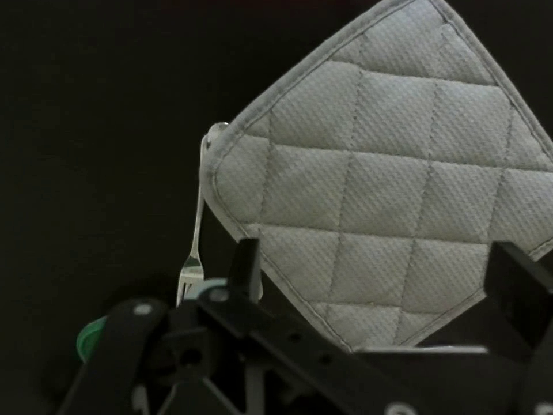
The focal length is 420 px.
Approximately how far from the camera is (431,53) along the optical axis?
0.881 ft

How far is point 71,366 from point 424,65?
42.3 cm

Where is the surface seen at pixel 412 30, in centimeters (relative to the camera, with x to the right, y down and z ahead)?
(8.6, -11.3, 26.6)

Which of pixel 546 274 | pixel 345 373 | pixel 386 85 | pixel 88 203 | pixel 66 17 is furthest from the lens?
pixel 88 203

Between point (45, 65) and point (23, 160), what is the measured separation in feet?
0.28

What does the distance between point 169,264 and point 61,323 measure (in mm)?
121

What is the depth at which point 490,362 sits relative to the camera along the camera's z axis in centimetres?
9.1

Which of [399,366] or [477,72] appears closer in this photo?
[399,366]

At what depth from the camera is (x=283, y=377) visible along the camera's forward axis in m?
0.09

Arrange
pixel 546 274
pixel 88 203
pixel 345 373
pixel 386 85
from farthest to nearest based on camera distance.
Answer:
pixel 88 203
pixel 386 85
pixel 546 274
pixel 345 373

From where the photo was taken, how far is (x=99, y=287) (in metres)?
0.41

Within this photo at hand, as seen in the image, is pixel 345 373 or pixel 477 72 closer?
pixel 345 373

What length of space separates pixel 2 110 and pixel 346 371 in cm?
39.5

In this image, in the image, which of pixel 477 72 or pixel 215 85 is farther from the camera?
pixel 215 85

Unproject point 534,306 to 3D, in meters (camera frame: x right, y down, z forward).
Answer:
(0.079, 0.030, 0.126)

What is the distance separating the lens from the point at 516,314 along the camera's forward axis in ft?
0.45

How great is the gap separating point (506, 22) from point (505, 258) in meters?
0.31

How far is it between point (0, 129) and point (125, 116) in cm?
10.6

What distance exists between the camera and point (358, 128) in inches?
10.73

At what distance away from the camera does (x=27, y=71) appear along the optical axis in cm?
36.1

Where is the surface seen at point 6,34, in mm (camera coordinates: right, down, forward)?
(-219, -141, 353)

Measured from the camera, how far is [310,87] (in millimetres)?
267

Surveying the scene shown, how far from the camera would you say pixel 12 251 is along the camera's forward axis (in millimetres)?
399
